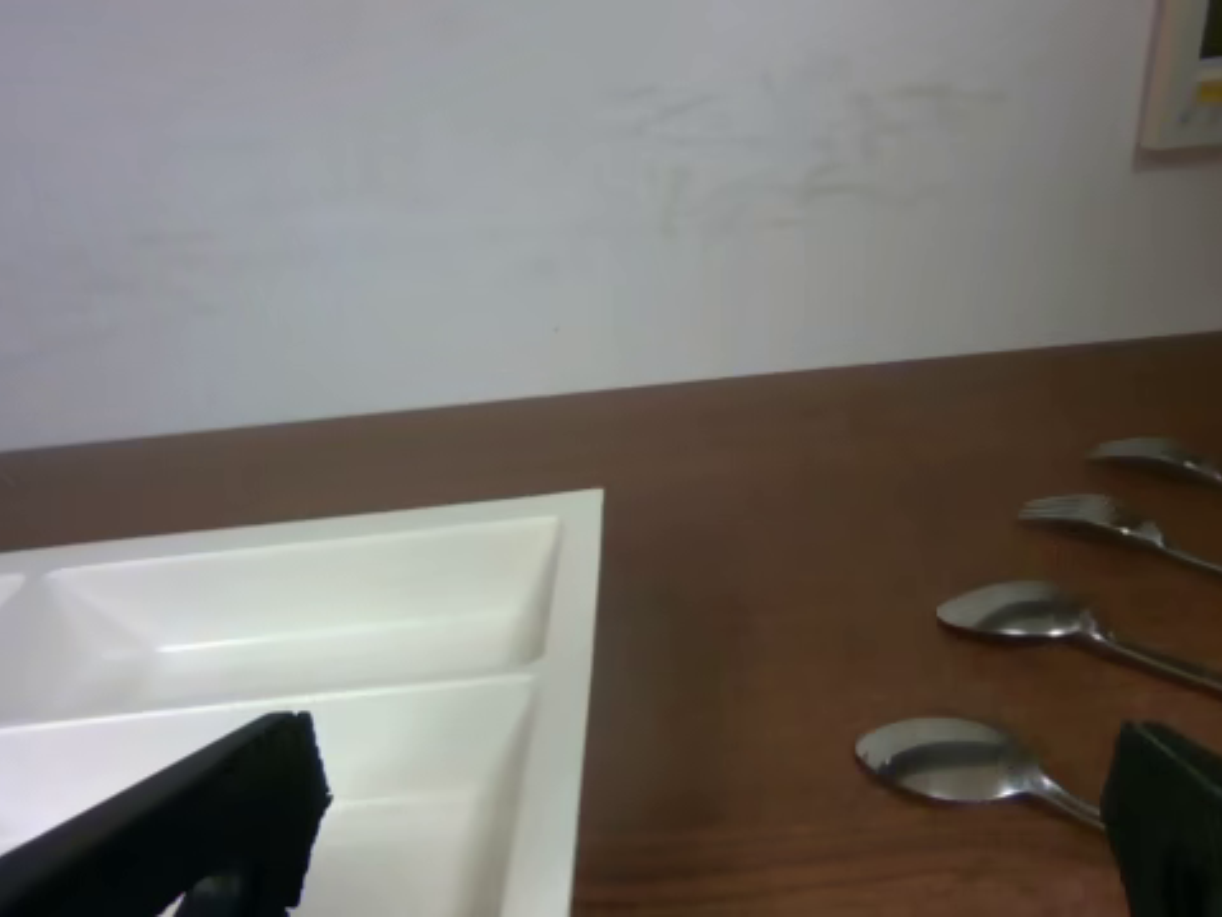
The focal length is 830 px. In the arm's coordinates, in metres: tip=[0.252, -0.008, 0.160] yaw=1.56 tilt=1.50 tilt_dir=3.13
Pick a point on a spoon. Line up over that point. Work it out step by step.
Spoon: at (955, 755)
Going straight down, the gripper lands: below the image
Offset right in the image ≈ 0.078 m
Offset up in the image ≈ 0.151 m
Image right, in the arm's axes = (cos(yaw), sin(yaw)) = (cos(1.56), sin(1.56)) = (0.011, 1.000)
Image up, in the arm's axes = (-sin(yaw), cos(yaw)) = (-1.000, 0.011)
Move = offset right × image right + offset up × image up = 0.078 × (0.011, 1.000) + 0.151 × (-1.000, 0.011) = (-0.150, 0.080) m
Goal = tip + move = (0.252, -0.008) + (-0.150, 0.080) = (0.102, 0.072) m
Distance to move = √((-0.150)² + 0.080²) = 0.170 m
Already lined up (within 0.02 m)? 0.170 ≥ 0.02, so no
